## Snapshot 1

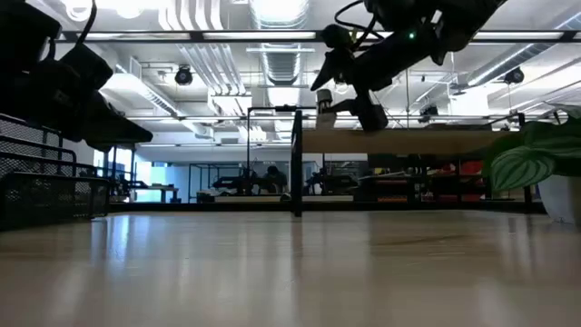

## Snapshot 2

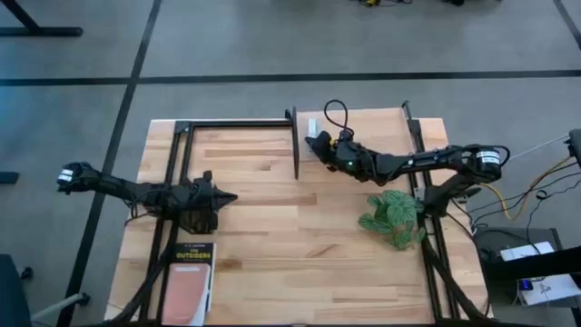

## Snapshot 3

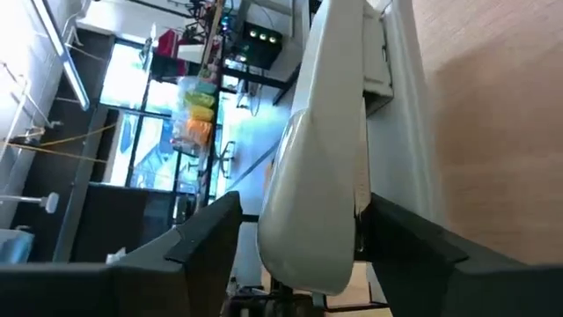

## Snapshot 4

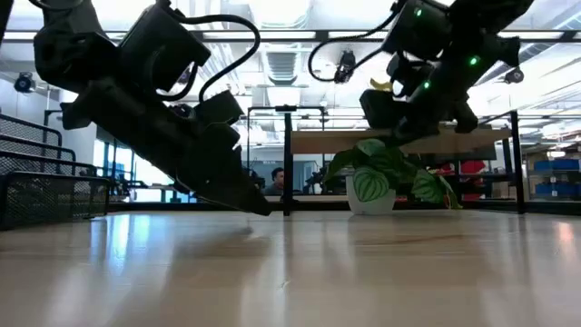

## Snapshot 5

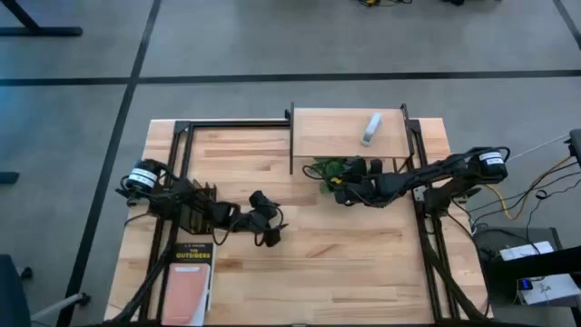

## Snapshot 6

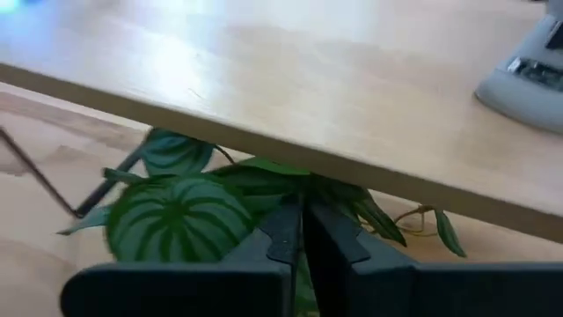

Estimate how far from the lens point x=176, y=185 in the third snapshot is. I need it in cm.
About 379 cm.
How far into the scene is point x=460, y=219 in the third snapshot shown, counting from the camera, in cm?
About 26 cm.
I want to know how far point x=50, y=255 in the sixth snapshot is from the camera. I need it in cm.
About 21 cm.
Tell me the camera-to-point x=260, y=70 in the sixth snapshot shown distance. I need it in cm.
About 12 cm.
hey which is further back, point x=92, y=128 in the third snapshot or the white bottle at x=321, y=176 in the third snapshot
Point x=92, y=128 in the third snapshot.
